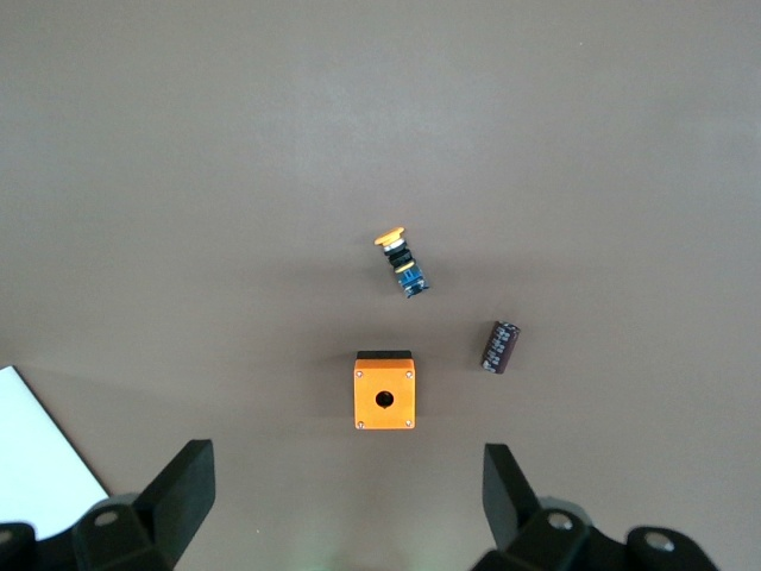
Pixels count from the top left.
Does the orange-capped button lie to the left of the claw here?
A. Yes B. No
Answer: B.
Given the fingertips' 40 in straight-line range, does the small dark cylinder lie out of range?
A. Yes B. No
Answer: B.
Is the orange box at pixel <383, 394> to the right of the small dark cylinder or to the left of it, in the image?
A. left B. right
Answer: A.
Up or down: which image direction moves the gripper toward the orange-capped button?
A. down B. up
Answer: B.
